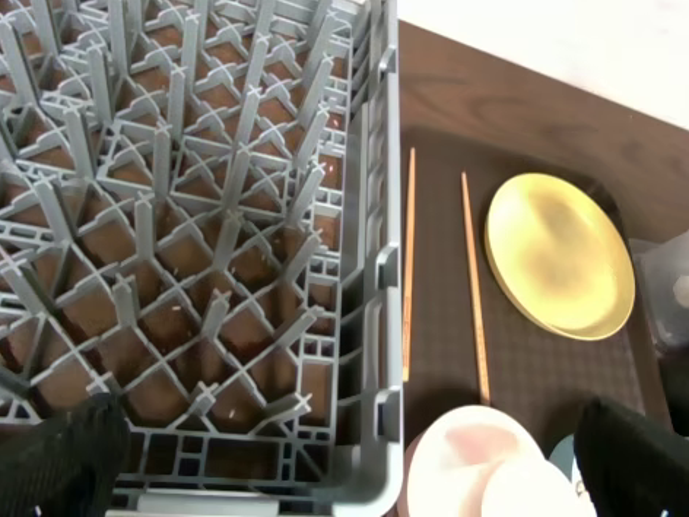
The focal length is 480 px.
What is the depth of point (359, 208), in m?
0.384
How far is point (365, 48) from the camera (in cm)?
46.2
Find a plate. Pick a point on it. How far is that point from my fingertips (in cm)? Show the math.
Where the fingertips would meet: at (340, 422), depth ~ 9.5 cm
Plate: at (553, 244), depth ~ 50.7 cm
Forward = object depth - fingertip depth = 50.7 - 9.5 = 41.2 cm
Right of the fingertips ~ 22.5 cm
Down from the fingertips ~ -4.5 cm
Total distance = sqrt(forward**2 + right**2 + down**2) = sqrt(41.2**2 + 22.5**2 + (-4.5)**2) = 47.2 cm
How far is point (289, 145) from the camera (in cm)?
42.9
